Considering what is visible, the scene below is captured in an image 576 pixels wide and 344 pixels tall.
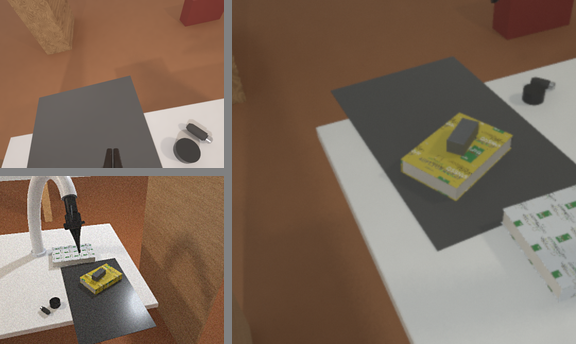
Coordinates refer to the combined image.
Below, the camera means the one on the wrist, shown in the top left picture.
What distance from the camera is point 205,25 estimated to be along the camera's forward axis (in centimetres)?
143.4

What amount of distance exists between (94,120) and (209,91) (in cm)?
101.3

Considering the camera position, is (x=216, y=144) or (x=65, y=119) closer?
(x=216, y=144)

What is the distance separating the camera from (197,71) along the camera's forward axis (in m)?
1.118

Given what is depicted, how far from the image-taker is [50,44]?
1.464 metres

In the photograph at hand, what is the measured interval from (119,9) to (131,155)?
2061mm

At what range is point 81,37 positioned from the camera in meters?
1.676

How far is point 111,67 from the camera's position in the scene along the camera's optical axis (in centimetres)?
129.9

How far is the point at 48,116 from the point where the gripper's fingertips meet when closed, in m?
0.368

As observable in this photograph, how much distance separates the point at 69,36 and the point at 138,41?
82.3cm

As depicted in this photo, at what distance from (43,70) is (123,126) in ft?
4.463

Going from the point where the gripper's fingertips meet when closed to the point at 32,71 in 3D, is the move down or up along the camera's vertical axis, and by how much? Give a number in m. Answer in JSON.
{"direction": "up", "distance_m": 0.187}

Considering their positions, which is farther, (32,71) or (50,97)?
(32,71)

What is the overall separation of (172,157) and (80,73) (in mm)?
1154

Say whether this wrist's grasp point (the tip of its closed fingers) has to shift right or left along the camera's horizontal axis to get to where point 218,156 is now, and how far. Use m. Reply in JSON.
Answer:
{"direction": "right", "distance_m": 0.229}

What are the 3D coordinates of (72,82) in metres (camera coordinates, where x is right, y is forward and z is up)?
(-0.378, 1.263, 0.012)

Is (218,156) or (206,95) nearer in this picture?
(218,156)

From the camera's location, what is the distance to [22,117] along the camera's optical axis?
1128 mm

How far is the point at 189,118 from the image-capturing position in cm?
33.5

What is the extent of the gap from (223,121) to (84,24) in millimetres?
1914

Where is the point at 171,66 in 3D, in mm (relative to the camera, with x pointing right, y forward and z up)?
(543, 1188, 158)

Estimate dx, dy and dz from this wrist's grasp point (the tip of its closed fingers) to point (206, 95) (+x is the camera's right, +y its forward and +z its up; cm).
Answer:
(71.1, 89.3, -3.7)

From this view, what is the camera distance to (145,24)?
63.72 inches

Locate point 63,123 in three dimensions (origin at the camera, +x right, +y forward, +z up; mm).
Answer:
(-141, 380, -115)

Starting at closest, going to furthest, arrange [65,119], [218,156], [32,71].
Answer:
[218,156]
[65,119]
[32,71]

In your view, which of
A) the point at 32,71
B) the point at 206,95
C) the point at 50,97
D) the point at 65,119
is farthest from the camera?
the point at 32,71

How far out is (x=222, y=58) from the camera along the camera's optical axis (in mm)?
1154
